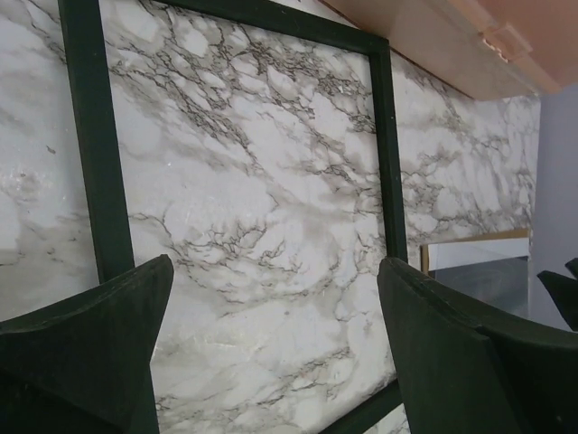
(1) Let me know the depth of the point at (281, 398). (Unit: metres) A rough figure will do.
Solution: 0.34 m
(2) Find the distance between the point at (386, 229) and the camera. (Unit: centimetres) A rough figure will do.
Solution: 44 cm
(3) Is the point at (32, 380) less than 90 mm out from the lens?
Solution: yes
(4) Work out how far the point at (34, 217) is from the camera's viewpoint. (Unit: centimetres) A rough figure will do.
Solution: 22 cm
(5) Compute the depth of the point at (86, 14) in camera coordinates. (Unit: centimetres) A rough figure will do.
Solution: 23 cm
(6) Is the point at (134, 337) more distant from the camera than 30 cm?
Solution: no
